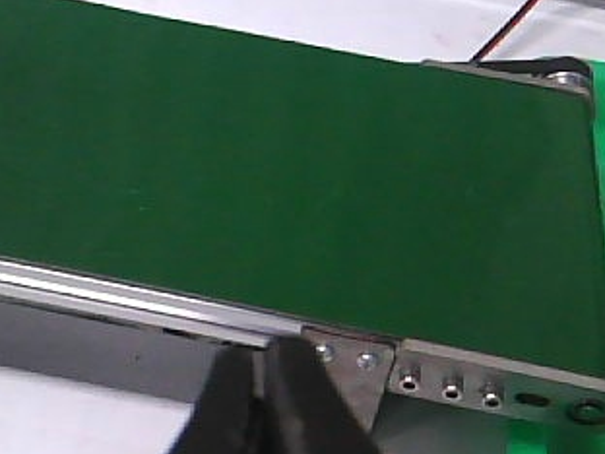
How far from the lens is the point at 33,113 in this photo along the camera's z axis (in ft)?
1.224

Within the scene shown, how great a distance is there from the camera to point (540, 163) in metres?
0.395

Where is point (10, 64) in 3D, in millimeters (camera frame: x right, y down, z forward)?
(-121, -67, 388)

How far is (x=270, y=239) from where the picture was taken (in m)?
0.351

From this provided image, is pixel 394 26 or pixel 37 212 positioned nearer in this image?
pixel 37 212

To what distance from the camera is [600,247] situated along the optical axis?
37.0 centimetres

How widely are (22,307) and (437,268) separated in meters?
0.161

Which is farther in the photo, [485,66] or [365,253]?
[485,66]

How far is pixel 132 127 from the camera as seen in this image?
1.232 ft

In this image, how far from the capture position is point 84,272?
33.0 cm

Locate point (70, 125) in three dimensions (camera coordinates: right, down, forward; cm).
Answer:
(-9.1, -4.0, 37.1)

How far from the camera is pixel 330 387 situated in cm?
9.9

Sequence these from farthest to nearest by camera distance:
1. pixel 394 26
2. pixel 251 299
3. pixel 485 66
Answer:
pixel 394 26, pixel 485 66, pixel 251 299

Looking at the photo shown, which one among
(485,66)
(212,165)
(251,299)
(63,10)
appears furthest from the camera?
(485,66)

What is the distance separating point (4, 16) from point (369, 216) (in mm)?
183

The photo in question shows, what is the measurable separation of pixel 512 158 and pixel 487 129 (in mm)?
18

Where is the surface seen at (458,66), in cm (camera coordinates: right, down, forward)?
(7.0, -7.2, 43.1)

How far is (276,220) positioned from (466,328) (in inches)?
3.09

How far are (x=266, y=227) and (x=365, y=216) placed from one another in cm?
3.9

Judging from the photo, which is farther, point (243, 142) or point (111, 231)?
point (243, 142)

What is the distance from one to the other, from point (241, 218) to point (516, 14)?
26.9 centimetres

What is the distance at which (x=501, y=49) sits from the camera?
0.552 meters

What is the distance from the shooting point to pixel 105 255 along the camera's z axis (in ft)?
1.100
